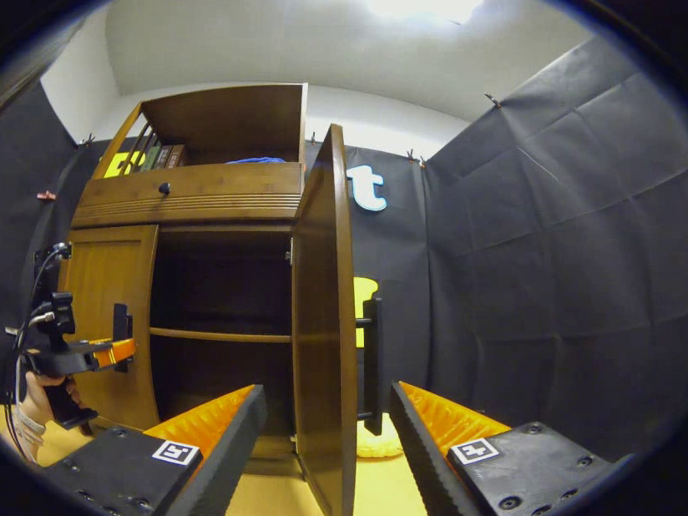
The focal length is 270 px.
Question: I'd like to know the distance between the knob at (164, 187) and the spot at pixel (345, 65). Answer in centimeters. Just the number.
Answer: 216.6

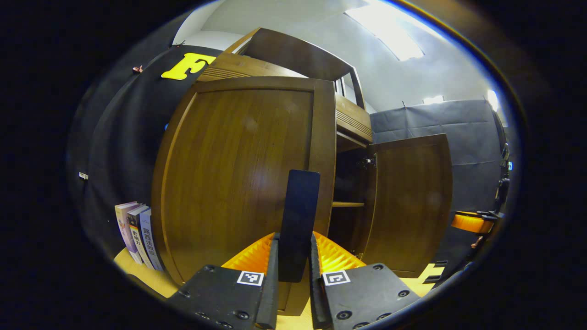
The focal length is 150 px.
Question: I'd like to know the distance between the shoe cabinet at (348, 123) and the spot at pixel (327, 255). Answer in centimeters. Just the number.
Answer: 42.0

